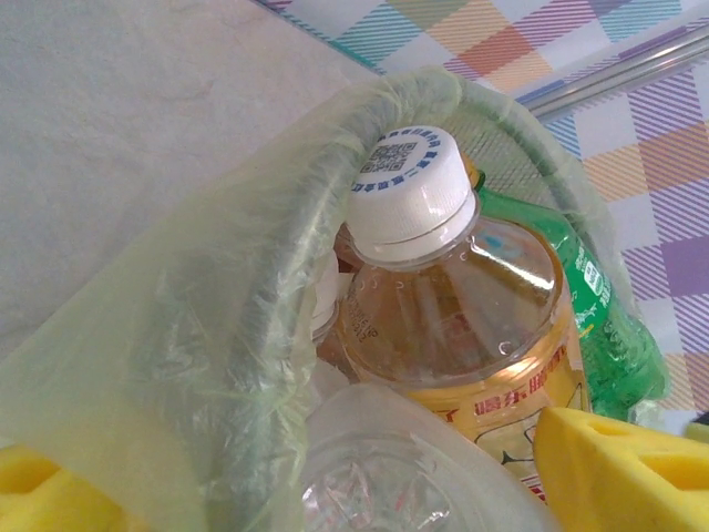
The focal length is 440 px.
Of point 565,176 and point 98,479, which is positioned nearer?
point 98,479

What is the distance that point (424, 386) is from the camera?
133 millimetres

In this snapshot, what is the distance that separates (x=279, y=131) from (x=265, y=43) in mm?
101

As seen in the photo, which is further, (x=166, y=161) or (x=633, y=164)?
(x=633, y=164)

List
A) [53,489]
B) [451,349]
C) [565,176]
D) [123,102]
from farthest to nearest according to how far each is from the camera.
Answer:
[123,102]
[565,176]
[451,349]
[53,489]

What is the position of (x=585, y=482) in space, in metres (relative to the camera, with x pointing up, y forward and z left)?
(-0.037, 0.074, -0.041)

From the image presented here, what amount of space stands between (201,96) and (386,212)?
355mm

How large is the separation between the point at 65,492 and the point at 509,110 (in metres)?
0.175

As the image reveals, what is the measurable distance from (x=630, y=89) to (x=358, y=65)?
0.488m

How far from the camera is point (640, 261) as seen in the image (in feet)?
2.354

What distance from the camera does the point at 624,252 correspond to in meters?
0.734

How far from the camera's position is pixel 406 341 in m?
0.136

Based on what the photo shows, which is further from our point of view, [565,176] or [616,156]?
[616,156]

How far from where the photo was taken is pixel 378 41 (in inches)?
23.65

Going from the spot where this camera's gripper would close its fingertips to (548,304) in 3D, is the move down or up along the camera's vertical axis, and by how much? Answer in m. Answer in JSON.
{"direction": "up", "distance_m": 0.024}

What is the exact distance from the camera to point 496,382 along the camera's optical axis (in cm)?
12.6

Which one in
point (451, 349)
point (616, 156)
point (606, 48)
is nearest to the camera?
point (451, 349)

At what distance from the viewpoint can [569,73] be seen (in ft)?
2.439

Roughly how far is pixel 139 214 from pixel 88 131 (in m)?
0.070

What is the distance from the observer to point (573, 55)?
0.691 m

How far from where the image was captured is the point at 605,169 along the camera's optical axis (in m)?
0.759

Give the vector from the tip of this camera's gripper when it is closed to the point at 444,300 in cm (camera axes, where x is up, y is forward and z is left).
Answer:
(2.5, 3.6, -2.8)

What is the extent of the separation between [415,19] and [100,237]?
0.477m

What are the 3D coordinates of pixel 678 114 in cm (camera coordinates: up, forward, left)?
(24.5, 69.1, -53.1)

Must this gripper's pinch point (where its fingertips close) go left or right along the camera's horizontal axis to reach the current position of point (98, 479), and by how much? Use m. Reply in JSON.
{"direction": "left", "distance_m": 0.040}

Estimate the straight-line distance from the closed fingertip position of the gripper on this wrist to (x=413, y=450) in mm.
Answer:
36

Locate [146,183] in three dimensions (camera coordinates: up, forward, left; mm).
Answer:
(68, 350, 163)
